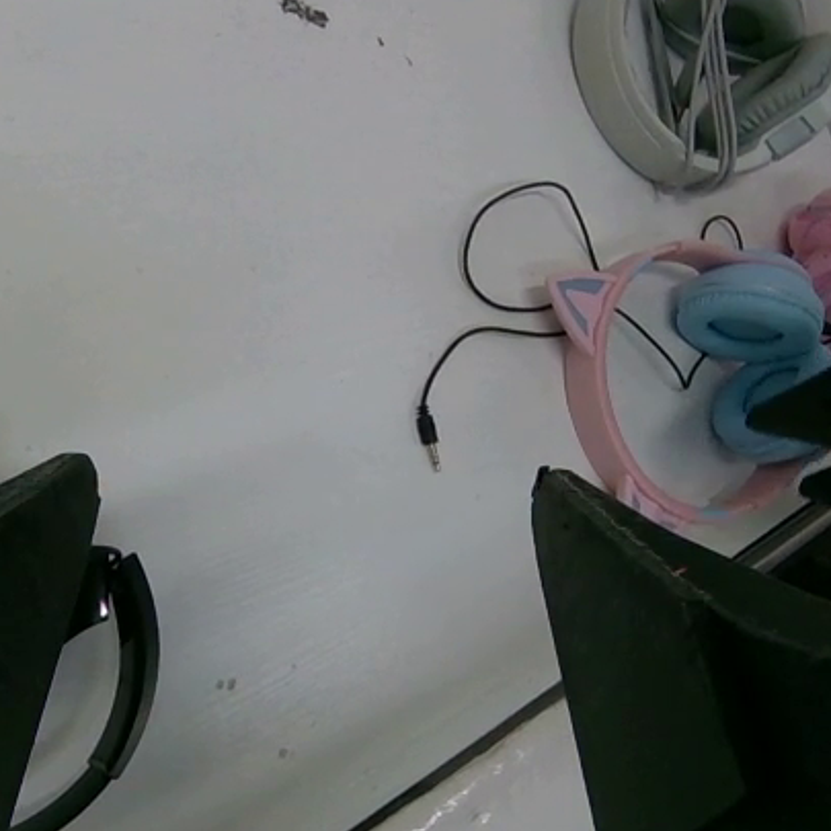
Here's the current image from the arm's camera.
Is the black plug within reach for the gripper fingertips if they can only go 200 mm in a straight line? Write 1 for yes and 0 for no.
0
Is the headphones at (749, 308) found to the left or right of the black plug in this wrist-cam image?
right
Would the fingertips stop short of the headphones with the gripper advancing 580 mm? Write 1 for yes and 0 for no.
0
